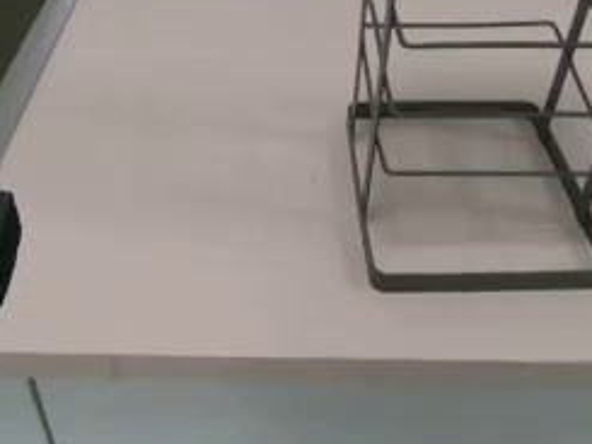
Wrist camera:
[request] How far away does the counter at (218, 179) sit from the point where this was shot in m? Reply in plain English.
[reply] The counter at (218, 179) sits about 0.439 meters away.
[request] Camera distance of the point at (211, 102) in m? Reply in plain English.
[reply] Roughly 0.500 meters.
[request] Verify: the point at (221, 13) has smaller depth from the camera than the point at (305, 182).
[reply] No.
